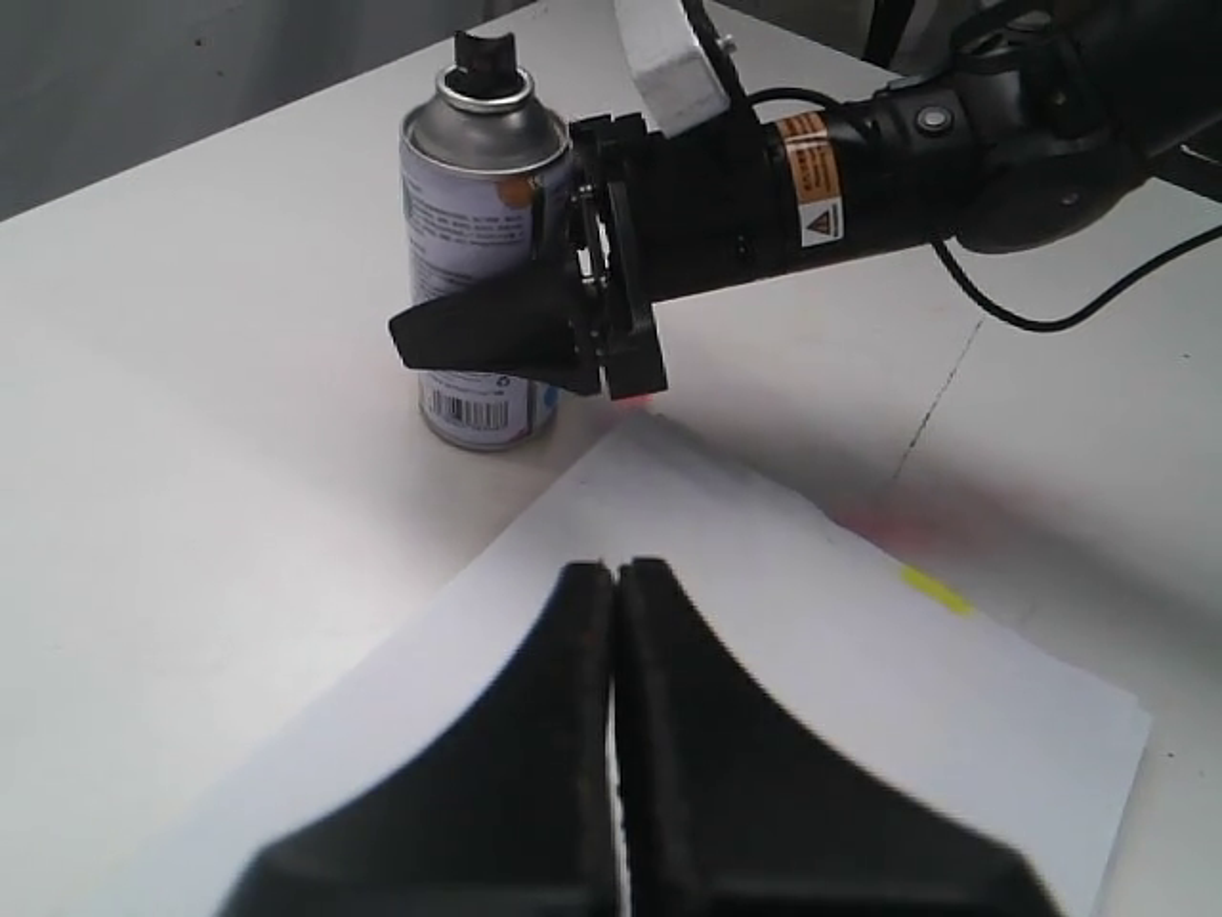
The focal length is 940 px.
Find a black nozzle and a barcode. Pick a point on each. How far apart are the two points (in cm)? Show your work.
Black nozzle: pixel (485, 75), depth: about 31.6 cm
Barcode: pixel (478, 415), depth: about 39.2 cm
Offset across the image: about 11.4 cm
Depth offset = 39.2 - 31.6 = 7.6 cm
Distance = sqrt(offset across the image^2 + depth offset^2) = sqrt(11.4^2 + 7.6^2) = 13.7 cm
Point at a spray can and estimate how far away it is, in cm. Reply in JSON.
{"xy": [485, 163], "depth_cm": 31.6}
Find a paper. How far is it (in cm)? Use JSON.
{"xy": [1012, 740], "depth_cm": 34.9}
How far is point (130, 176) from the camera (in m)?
0.51
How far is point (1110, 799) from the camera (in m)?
0.34
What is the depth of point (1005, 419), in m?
0.49
